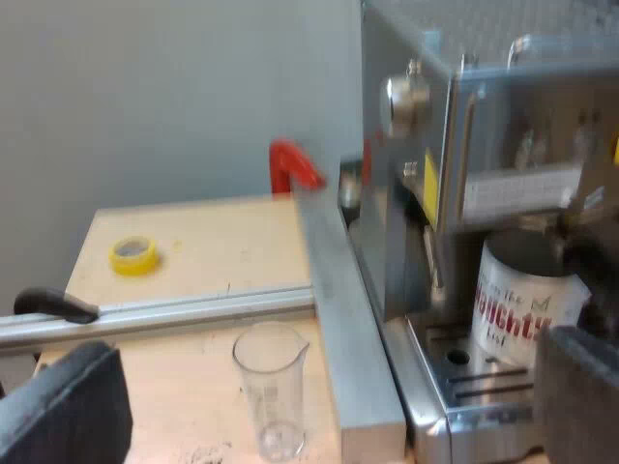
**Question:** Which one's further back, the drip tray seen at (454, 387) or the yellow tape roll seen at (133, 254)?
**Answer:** yellow tape roll

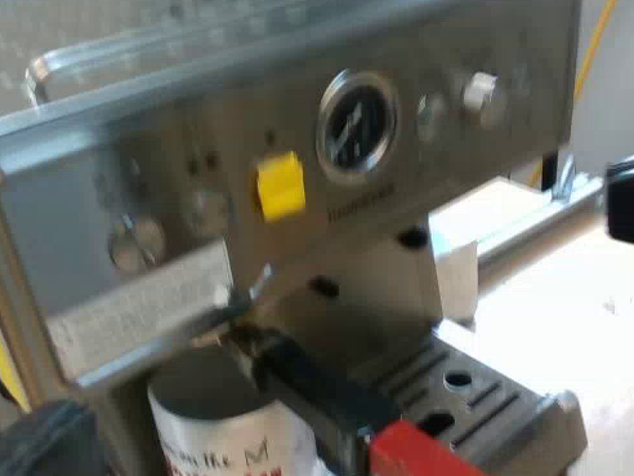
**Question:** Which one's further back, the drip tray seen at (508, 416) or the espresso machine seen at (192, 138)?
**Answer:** drip tray

